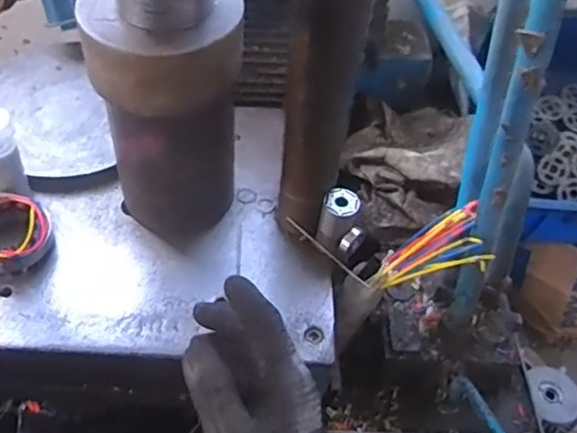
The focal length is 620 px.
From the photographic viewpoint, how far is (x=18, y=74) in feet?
2.716

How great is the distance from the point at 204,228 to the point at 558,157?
0.675m

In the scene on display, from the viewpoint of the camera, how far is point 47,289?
646mm

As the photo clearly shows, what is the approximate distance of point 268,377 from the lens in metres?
0.381

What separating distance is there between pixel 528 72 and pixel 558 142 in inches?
24.85

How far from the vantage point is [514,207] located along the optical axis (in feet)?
2.237

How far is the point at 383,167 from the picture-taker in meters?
0.859

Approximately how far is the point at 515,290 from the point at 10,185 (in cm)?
84.3

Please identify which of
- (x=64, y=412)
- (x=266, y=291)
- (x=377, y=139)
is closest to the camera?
(x=266, y=291)

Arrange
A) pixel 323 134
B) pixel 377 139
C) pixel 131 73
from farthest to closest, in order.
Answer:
1. pixel 377 139
2. pixel 323 134
3. pixel 131 73

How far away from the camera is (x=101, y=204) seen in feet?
2.353

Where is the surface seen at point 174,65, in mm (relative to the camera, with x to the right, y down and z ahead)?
(-96, -127, 517)

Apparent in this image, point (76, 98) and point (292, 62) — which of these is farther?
point (76, 98)

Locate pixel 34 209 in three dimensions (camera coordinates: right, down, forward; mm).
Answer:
(-271, -7, 647)

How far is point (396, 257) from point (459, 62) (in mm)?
266

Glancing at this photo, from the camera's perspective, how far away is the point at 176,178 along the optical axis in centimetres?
65.1

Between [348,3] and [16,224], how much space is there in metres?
0.427

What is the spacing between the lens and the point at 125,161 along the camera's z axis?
0.631 m

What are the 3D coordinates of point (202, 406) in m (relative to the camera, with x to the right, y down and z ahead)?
(-0.052, 0.114, 0.370)

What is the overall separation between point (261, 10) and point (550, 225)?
1.790 ft

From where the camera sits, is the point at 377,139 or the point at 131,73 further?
the point at 377,139

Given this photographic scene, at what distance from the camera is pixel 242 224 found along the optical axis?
0.718m

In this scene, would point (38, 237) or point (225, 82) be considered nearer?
point (225, 82)
